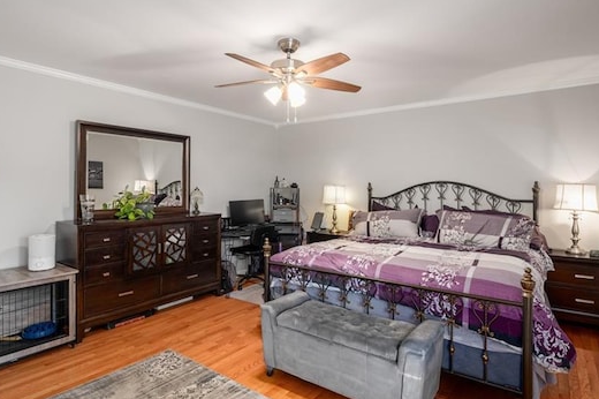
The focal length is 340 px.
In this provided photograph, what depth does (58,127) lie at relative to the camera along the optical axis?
3.59 metres

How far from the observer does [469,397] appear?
96.3 inches

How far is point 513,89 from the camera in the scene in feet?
13.3

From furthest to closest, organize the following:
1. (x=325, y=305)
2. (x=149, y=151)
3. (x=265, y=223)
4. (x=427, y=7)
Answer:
1. (x=265, y=223)
2. (x=149, y=151)
3. (x=325, y=305)
4. (x=427, y=7)

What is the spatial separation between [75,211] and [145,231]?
0.77 m

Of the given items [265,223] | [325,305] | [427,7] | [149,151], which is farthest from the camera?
[265,223]

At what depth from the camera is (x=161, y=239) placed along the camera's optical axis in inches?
156

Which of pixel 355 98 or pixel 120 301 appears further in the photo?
pixel 355 98

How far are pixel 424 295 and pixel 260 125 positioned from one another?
4.38m

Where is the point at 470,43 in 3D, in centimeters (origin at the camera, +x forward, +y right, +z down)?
(275, 140, -128)

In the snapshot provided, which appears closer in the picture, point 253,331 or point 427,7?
point 427,7

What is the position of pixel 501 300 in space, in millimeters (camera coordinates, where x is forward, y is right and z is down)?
(2157, 1263, 627)

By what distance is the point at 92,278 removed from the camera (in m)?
3.41

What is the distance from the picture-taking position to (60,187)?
3.63m

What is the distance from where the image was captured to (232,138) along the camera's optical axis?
5.49 metres

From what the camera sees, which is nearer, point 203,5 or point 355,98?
point 203,5

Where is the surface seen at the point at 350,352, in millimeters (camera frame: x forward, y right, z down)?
(2209, 324, 967)

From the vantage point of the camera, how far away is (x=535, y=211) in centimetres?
398

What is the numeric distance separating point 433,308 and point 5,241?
3851 mm

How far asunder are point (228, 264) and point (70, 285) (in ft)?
6.95

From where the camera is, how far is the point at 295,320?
2.49 m

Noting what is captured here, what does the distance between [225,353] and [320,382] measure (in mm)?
1060

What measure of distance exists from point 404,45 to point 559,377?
2892mm
